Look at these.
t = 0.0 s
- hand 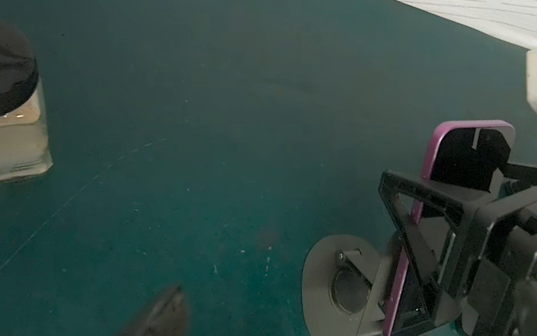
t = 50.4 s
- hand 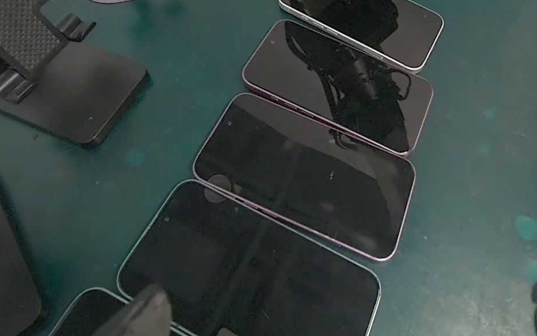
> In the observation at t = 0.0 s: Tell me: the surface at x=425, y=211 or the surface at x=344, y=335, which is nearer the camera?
surface at x=425, y=211
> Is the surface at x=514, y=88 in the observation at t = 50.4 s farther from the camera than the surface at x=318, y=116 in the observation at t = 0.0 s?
No
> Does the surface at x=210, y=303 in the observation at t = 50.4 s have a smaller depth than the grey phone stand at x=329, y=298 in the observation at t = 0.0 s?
Yes
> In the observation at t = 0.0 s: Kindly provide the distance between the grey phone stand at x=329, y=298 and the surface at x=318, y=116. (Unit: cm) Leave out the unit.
15.2
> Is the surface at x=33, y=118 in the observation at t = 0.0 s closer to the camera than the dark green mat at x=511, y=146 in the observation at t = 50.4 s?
Yes
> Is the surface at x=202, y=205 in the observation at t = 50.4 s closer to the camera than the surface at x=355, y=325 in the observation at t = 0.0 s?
Yes
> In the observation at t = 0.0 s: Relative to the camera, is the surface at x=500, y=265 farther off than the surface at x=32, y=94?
No
